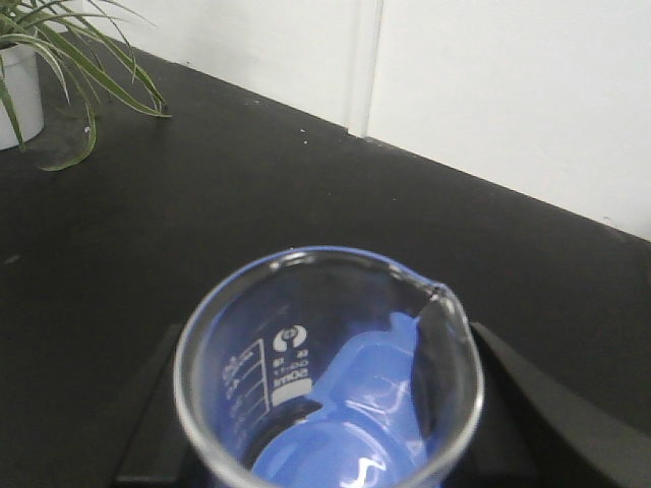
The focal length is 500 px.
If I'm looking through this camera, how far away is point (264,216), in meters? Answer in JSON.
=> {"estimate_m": 0.587}
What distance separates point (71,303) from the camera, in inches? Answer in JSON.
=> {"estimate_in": 17.9}
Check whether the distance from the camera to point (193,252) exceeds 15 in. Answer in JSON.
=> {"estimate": true}
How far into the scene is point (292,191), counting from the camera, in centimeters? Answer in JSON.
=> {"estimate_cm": 63.7}
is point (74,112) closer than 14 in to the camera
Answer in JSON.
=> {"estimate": false}
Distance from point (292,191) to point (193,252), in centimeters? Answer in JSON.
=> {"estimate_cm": 16.4}
